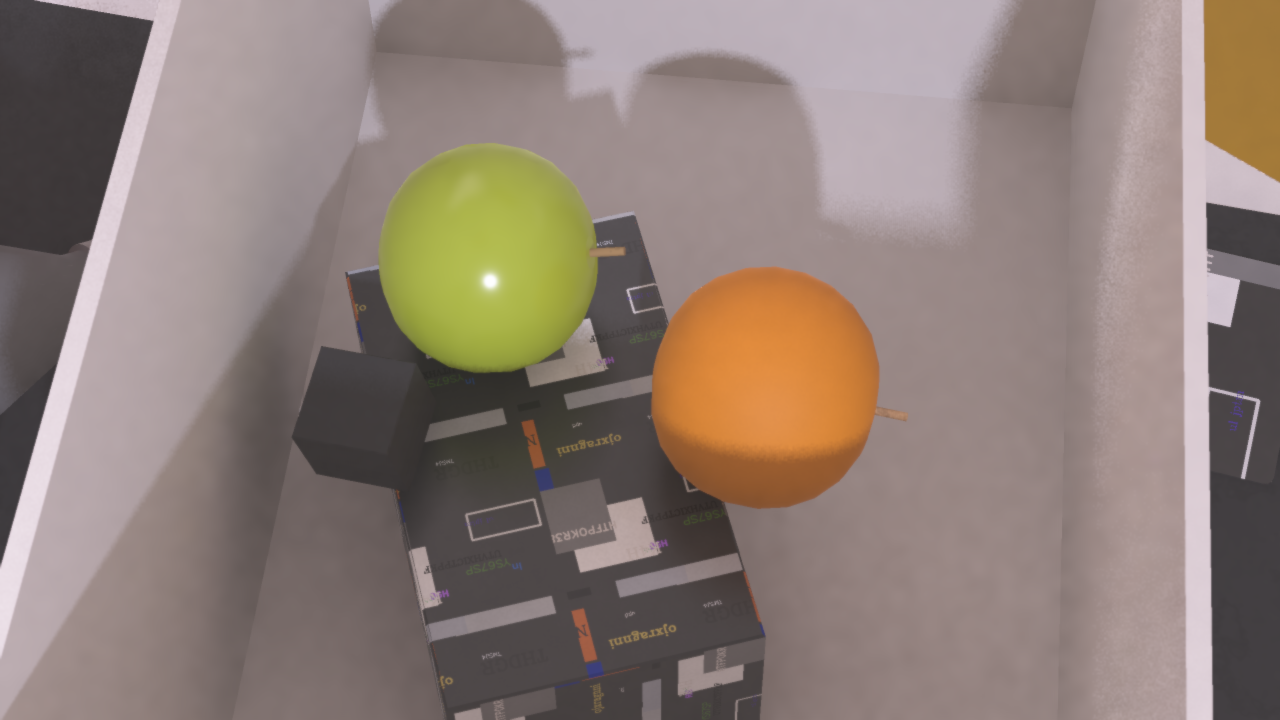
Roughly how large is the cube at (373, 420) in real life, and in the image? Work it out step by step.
True span ≈ 3.8 cm
Edges: (303, 400), (425, 436)
Span in pixels = √((425 - 303)² + (436 - 400)²) = 127 px
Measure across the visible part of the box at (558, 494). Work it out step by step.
True span ≈ 8.1 cm
Edges: (401, 530), (673, 468)
Span in pixels = √((673 - 401)² + (530 - 468)²) = 279 px
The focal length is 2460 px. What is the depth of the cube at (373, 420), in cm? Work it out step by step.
Depth = focal length · true span / span in pixels = 2460 · 3.8 / 127 = 73.6 cm
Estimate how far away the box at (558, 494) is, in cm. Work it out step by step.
Depth = focal length · true span / span in pixels = 2460 · 8.1 / 279 = 71.4 cm
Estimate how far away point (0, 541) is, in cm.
78.5
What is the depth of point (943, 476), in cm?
79.1
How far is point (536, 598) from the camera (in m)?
0.695
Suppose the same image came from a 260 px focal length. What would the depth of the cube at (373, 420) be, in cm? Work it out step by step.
Depth = focal length · true span / span in pixels = 260 · 3.8 / 127 = 7.8 cm
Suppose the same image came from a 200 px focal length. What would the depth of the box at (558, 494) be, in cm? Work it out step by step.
Depth = focal length · true span / span in pixels = 200 · 8.1 / 279 = 5.8 cm
